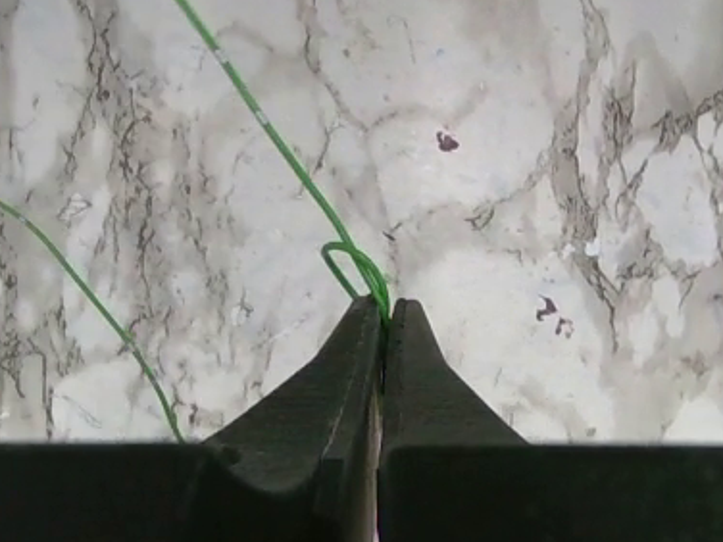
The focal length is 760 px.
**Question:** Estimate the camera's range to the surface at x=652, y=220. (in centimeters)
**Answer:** 31.9

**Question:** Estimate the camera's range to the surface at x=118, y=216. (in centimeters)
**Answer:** 27.6

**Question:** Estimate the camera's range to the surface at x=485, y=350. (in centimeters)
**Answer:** 30.0

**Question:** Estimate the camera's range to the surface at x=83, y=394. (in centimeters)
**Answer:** 27.1

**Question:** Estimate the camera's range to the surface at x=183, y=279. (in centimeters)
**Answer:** 27.9

